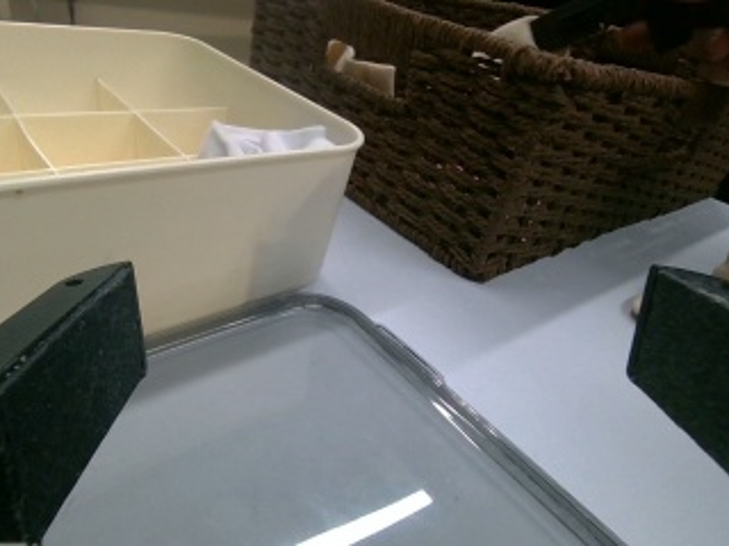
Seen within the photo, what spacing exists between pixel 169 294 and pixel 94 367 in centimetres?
11.6

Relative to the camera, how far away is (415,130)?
0.290m

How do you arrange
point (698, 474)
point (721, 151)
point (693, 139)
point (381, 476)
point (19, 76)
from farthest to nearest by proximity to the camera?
1. point (721, 151)
2. point (693, 139)
3. point (19, 76)
4. point (698, 474)
5. point (381, 476)

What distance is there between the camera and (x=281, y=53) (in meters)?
0.362

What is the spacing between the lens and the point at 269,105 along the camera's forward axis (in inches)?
10.47

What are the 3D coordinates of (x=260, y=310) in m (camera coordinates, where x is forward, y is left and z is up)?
(0.219, 0.047, -0.017)

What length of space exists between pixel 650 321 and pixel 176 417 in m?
0.144

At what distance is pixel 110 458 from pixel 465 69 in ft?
0.756

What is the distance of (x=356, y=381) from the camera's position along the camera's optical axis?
0.200 metres

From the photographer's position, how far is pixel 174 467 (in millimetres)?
151

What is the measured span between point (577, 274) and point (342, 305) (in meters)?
0.171

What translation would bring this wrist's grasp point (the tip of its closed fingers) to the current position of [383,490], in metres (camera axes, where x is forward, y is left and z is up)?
(0.049, -0.003, -0.065)

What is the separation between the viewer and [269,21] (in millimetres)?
360

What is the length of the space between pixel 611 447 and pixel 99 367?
0.199 metres

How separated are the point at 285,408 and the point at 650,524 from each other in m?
0.134

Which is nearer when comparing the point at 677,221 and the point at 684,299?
the point at 684,299

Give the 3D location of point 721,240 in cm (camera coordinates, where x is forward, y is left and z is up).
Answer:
(42.7, -29.5, 2.7)

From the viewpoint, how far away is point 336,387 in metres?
0.195

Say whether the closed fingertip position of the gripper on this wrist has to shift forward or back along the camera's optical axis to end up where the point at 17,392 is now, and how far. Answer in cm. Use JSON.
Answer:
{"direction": "back", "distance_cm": 5.8}

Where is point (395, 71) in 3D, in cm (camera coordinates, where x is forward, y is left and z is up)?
(32.7, -2.0, 13.3)

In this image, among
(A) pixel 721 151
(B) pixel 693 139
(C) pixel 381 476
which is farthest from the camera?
(A) pixel 721 151

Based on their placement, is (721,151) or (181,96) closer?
(181,96)

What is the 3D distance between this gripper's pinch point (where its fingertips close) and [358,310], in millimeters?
120

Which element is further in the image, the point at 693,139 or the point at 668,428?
the point at 693,139

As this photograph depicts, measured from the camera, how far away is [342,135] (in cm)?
22.7

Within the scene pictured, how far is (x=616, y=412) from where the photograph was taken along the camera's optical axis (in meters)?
0.222

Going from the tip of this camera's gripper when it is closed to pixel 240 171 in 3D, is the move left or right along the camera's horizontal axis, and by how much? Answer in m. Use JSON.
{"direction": "left", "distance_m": 0.047}
